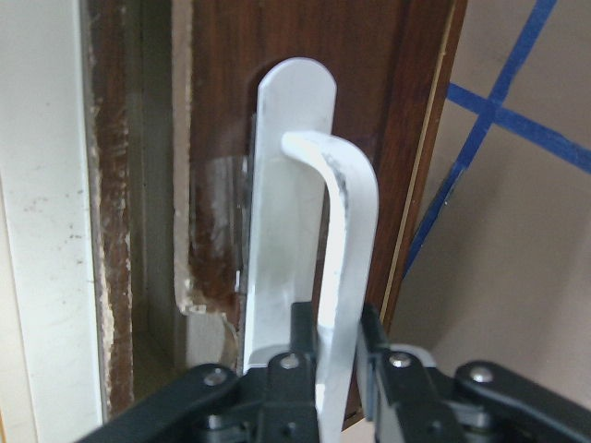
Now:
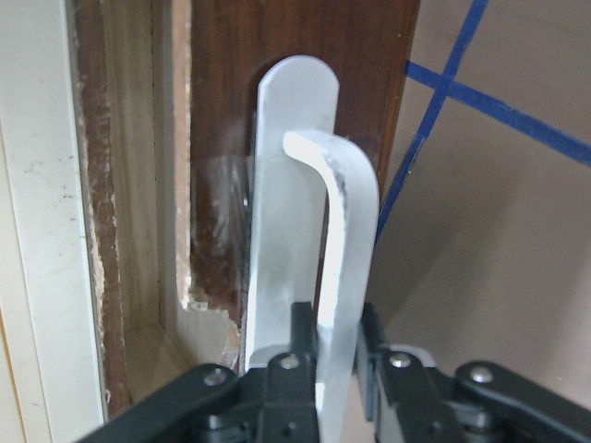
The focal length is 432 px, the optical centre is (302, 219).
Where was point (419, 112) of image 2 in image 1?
[459, 138]
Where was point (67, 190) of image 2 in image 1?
[75, 229]
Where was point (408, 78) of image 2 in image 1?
[448, 101]
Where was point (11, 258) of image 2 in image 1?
[6, 309]
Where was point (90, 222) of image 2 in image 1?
[99, 266]
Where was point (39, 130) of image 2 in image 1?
[44, 161]
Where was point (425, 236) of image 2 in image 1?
[460, 272]
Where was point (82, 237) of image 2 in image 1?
[90, 282]
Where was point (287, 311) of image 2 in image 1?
moved
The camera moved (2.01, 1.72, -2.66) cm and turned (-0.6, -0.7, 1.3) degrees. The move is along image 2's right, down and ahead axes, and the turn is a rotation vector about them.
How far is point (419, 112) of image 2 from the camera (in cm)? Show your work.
In image 1: (459, 138)
Lens distortion: small
Corrected for the turn = (459, 138) rotated by (0.6, 0.7, -1.3) degrees = (463, 129)
Disparity in x = 463 - 419 = 44 px
Pixels from centre = 463 - 302 = 161 px
Depth = (focal length * move right - pixels from centre * move ahead) / disparity = (432 * 2.01 - 161 * (-2.66)) / 44 = (868.32 - (-428.26)) / 44 = 1296.58 / 44 = 29.5 cm
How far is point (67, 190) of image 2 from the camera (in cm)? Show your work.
In image 1: (75, 229)
Lens distortion: small
Corrected for the turn = (75, 229) rotated by (0.6, 0.7, -1.3) degrees = (82, 229)
Disparity in y = 229 - 190 = 39 px
Pixels from centre = 229 - 219 = 10 px
Depth = (focal length * move down - pixels from centre * move ahead) / disparity = (432 * 1.72 - 10 * (-2.66)) / 39 = (743.04 - (-26.6)) / 39 = 769.64 / 39 = 19.7 cm
